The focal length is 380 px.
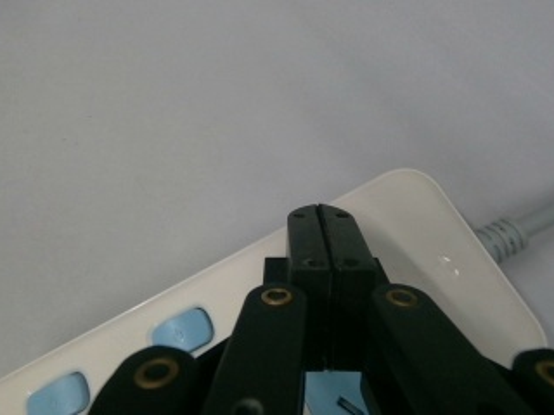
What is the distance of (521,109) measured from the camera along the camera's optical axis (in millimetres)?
148

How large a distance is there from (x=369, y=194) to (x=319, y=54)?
0.085 meters

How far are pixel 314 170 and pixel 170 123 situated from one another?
2.76 inches

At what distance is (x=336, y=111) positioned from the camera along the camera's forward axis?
0.525 feet

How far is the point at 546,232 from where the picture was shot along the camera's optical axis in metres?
0.133

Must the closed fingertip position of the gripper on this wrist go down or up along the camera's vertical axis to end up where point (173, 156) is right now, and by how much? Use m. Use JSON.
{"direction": "up", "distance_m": 0.029}

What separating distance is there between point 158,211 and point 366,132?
0.093 meters

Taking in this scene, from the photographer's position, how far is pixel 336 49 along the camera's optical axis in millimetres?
170

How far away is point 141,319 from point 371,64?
0.137 metres

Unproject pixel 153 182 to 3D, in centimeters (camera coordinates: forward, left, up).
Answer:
(16.3, 5.4, 1.1)

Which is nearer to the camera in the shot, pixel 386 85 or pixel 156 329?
pixel 156 329

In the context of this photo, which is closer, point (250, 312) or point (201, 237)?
point (250, 312)

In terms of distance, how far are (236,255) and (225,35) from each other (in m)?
0.118

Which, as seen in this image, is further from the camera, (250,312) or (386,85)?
(386,85)

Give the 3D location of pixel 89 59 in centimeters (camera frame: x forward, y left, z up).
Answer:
(19.1, 9.6, 7.6)

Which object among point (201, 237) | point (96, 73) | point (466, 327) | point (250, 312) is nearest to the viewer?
point (250, 312)

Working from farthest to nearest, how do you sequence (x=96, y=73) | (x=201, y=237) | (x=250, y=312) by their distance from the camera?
(x=96, y=73) > (x=201, y=237) > (x=250, y=312)

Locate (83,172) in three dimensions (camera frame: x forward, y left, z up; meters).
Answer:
(0.171, 0.088, 0.016)

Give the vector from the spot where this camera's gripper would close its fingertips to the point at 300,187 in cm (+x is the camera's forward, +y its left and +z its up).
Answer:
(4.0, 0.0, 1.4)

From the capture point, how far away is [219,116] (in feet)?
0.553

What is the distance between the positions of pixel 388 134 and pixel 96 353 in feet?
0.431

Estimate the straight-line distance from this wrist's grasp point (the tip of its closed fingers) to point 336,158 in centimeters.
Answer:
5.1

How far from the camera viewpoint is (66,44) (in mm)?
197

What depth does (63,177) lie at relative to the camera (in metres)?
0.171

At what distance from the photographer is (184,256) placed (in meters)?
0.151

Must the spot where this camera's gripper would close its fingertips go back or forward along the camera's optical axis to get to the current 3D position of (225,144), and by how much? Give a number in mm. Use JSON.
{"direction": "forward", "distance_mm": 51}

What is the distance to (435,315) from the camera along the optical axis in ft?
0.200
